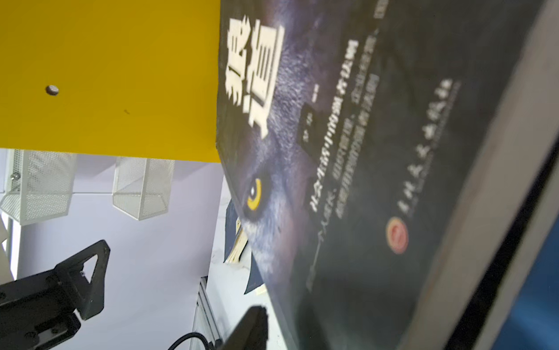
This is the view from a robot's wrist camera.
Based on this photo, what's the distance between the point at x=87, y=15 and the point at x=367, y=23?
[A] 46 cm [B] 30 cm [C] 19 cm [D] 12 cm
C
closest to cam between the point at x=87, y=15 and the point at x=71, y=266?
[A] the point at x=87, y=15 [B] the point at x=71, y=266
A
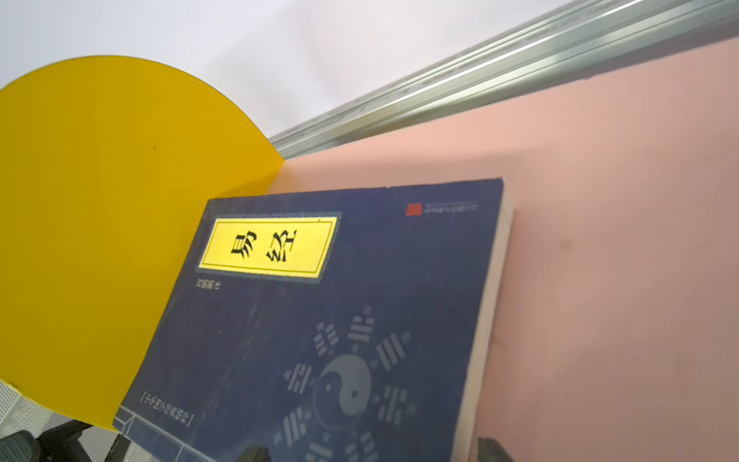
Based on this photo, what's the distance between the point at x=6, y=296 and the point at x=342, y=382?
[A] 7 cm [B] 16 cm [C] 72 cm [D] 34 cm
B
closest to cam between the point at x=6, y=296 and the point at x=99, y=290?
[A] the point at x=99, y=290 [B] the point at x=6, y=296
B
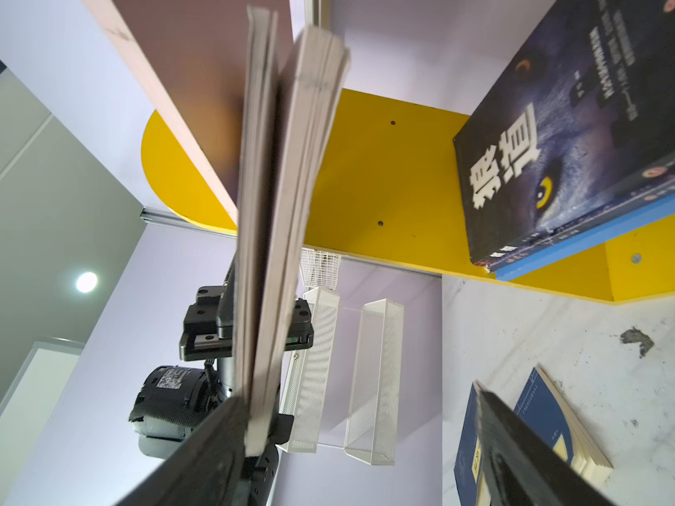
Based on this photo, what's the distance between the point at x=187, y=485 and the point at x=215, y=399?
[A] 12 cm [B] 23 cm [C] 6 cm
B
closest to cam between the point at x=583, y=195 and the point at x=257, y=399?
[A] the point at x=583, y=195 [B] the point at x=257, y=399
B
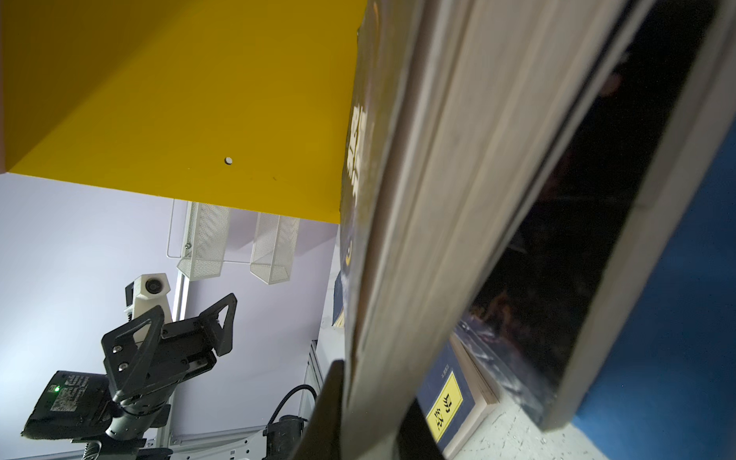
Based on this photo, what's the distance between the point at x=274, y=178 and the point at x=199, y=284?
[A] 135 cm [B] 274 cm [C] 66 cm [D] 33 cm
C
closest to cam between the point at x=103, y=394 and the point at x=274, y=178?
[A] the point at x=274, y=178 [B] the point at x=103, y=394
A
